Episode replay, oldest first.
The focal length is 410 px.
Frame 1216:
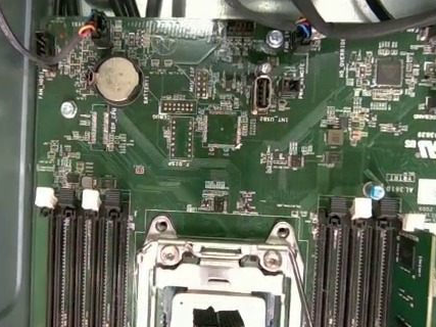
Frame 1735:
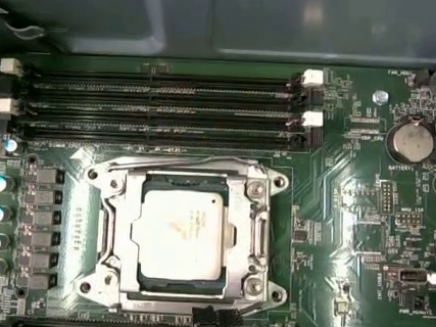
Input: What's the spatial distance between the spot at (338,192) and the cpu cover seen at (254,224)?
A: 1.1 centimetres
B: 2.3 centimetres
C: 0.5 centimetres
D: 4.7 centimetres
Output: D
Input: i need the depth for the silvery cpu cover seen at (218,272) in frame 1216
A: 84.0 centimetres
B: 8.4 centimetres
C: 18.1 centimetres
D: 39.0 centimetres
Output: C
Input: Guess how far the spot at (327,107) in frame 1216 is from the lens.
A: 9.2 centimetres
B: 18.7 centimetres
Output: B
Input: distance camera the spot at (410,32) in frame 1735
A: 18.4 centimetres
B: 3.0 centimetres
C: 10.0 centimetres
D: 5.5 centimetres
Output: A
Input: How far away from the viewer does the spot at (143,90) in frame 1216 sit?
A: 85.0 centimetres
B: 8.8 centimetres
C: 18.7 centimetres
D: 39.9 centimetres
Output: C
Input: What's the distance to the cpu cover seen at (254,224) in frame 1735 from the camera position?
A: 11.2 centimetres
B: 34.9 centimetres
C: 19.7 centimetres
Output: C
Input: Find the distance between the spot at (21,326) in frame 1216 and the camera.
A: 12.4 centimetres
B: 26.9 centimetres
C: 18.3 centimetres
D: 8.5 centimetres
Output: C
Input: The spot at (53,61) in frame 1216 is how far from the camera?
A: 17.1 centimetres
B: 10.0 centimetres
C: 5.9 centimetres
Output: A
